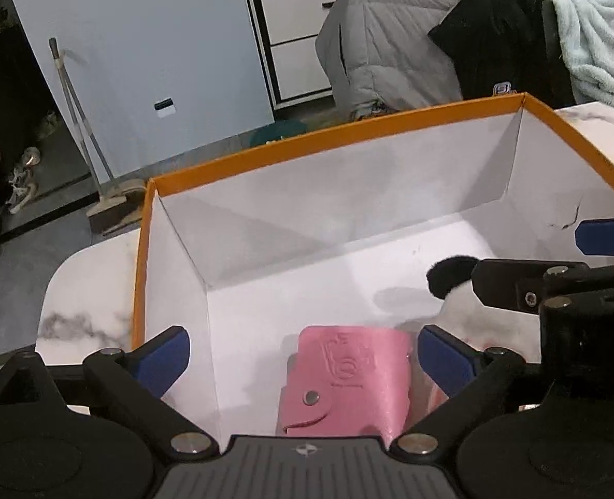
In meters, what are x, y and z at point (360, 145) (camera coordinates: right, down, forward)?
(0.037, -0.072, 0.262)

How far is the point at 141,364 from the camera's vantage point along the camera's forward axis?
10.6cm

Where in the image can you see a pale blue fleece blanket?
(611, 41)

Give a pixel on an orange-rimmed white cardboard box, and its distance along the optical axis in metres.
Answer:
[358,228], 0.318 metres

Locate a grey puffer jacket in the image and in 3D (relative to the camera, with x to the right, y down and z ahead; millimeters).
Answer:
[387,30], at (165, -445, 687)

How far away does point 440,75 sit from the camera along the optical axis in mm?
711

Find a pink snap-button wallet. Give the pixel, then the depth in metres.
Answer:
[345, 388], 0.225 metres

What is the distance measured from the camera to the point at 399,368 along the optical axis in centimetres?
22.8

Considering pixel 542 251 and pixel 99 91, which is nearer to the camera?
pixel 542 251

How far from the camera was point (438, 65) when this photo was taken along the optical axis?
69.7 centimetres

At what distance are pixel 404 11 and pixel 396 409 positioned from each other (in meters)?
0.742

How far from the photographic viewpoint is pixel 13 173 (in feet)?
6.625

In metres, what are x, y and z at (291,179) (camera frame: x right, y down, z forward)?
(-0.011, -0.049, 0.269)

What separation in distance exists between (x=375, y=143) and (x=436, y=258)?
11.0cm

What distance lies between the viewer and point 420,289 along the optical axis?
0.291 meters

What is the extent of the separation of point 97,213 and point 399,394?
161.8 centimetres

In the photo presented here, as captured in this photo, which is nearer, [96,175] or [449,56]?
[449,56]

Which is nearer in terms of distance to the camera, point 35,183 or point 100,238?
point 100,238

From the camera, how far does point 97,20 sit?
1168mm

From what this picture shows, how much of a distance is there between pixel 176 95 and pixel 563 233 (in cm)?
163.0

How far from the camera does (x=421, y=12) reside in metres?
0.649
